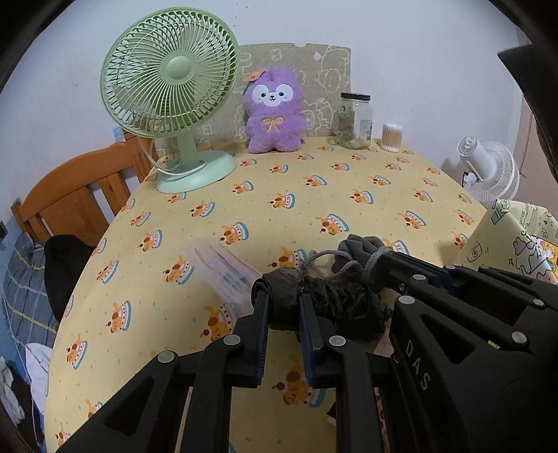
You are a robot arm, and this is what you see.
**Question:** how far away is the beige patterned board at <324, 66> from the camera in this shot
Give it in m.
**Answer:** 0.409 m

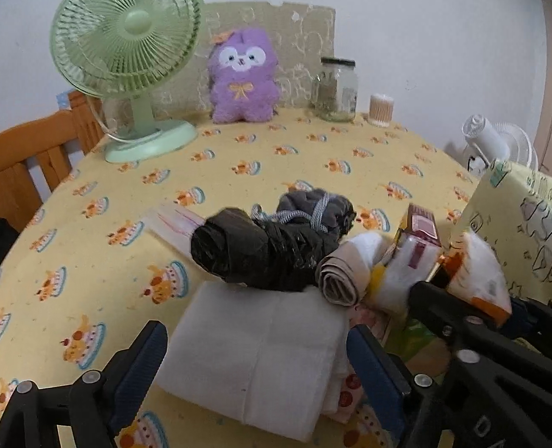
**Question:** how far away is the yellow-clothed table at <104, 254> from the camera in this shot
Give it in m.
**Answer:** 0.193 m

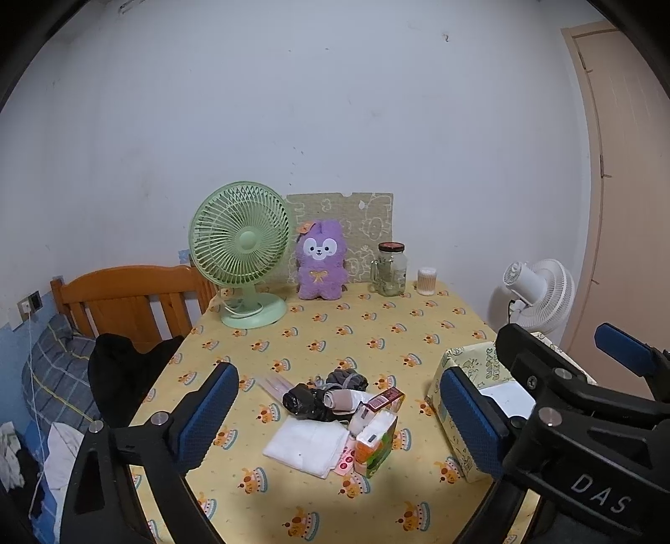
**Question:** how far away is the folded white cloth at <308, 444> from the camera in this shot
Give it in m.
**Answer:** 0.262 m

